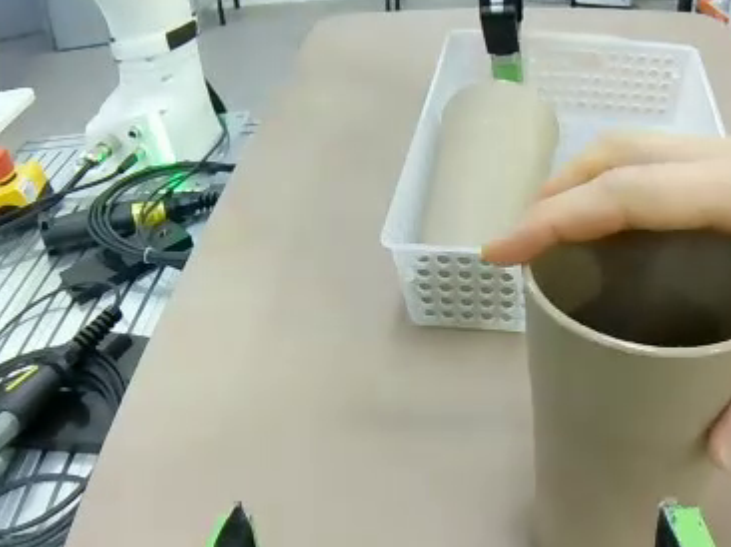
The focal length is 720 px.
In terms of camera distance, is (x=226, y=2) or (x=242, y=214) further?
(x=226, y=2)

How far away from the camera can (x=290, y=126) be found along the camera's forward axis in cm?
70.9

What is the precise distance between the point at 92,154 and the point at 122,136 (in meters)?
0.05

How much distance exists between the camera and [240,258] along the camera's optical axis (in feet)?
1.73

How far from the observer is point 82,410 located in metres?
0.60

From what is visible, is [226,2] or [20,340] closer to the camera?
[20,340]

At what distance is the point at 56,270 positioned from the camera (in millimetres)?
807

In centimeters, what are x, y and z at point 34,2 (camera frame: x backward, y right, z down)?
(-432.1, -226.2, -181.9)

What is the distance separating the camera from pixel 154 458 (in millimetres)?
380

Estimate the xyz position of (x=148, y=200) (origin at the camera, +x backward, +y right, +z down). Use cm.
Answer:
(-84.9, -26.3, -8.9)

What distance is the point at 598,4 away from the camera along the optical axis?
12.401 ft

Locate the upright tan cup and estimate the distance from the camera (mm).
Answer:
(642,420), 203 mm

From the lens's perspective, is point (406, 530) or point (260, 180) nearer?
point (406, 530)

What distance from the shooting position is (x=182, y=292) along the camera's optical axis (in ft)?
1.64

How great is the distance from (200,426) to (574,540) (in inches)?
8.67

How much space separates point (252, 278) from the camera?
507 millimetres

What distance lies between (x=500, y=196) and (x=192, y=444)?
0.23 meters

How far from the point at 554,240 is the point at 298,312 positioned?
0.877 feet
